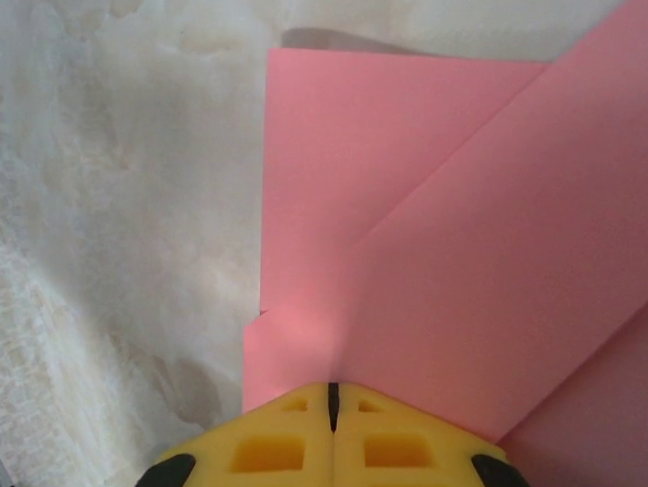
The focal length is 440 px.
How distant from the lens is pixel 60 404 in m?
0.26

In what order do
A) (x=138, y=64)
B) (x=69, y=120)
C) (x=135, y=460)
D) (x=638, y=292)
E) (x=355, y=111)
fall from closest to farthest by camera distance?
1. (x=638, y=292)
2. (x=355, y=111)
3. (x=138, y=64)
4. (x=69, y=120)
5. (x=135, y=460)

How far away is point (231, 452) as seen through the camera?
6.6 centimetres

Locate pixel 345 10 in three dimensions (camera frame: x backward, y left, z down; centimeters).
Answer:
(-7.4, -0.4, -4.0)

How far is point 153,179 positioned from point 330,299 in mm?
72

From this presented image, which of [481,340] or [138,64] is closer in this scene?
[481,340]

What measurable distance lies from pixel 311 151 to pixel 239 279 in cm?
4.2

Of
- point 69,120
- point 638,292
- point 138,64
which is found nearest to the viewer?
point 638,292

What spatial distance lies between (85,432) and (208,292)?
0.17m

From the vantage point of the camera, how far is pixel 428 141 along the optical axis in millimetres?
68

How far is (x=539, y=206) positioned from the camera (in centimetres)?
6.0

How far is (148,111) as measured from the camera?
12.4 cm

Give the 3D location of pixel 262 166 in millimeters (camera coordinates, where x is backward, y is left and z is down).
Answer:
(-96, 13, -17)

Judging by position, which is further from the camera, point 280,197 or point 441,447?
point 280,197

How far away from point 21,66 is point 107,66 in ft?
0.27

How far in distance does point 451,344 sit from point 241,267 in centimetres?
5.6

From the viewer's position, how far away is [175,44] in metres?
0.11

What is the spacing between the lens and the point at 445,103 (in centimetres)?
6.5

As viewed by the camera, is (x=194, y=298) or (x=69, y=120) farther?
(x=69, y=120)

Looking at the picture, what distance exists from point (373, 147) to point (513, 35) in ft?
0.09

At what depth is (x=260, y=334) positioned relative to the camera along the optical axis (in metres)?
0.11

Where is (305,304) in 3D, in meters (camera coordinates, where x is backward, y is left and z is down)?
(-0.095, 0.004, 0.013)

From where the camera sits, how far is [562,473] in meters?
0.07
